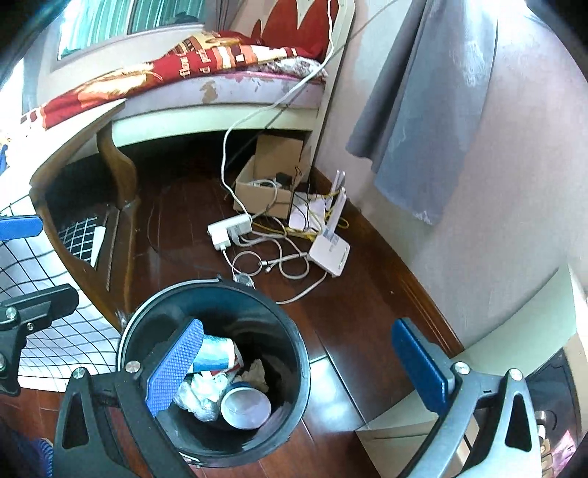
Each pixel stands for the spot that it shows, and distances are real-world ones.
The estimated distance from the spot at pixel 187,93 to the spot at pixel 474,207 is 34.1 inches.
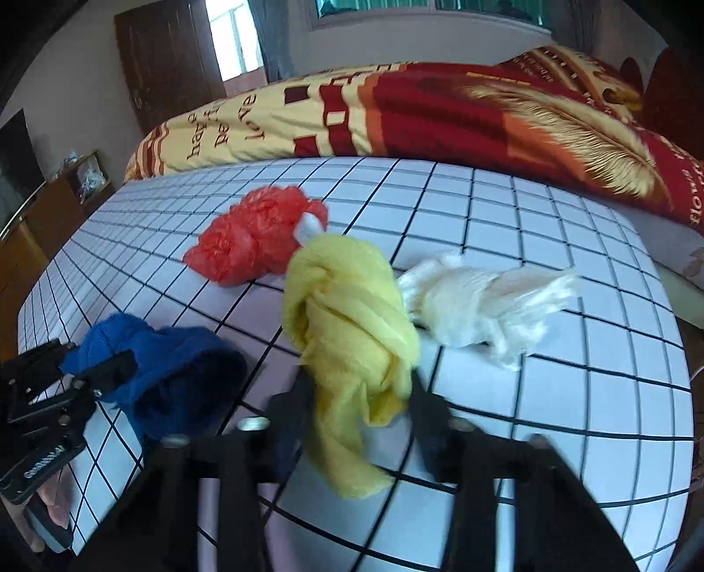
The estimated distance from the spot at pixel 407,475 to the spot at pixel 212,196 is 14.9 inches.
